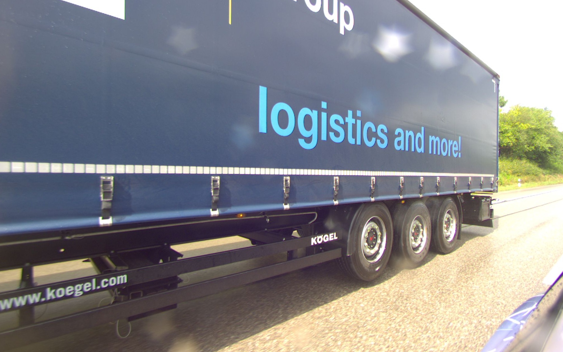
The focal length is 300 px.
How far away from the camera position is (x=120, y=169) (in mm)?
1791

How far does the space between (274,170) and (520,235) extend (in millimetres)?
7647

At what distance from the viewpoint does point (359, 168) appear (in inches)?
132

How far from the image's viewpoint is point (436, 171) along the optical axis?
4923 millimetres

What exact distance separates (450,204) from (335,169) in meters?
3.47

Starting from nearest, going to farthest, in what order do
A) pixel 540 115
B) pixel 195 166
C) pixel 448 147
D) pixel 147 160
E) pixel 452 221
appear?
pixel 147 160, pixel 195 166, pixel 448 147, pixel 452 221, pixel 540 115

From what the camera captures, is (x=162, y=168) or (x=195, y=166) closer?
(x=162, y=168)

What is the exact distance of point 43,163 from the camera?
59.5 inches

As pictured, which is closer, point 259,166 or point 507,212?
point 259,166

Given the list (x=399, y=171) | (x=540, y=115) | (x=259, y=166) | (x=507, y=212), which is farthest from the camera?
(x=540, y=115)

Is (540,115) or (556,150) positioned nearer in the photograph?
(540,115)

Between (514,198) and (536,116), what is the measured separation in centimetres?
6541

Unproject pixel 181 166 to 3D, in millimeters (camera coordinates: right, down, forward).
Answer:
(-688, -64, 2020)

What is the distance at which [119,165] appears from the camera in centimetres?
174

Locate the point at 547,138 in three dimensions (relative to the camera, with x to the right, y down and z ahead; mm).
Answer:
(56873, -7752, 63592)

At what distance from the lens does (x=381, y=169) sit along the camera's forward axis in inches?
149

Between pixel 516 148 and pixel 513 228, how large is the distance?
72.0 m

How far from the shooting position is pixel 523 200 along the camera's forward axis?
16338mm

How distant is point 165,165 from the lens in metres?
1.95

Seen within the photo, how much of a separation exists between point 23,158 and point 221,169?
1142mm

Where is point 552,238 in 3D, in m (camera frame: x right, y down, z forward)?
(6.18, 1.37, 6.83)

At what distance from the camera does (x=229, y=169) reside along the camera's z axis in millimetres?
2268

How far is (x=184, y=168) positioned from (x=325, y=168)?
4.76 ft
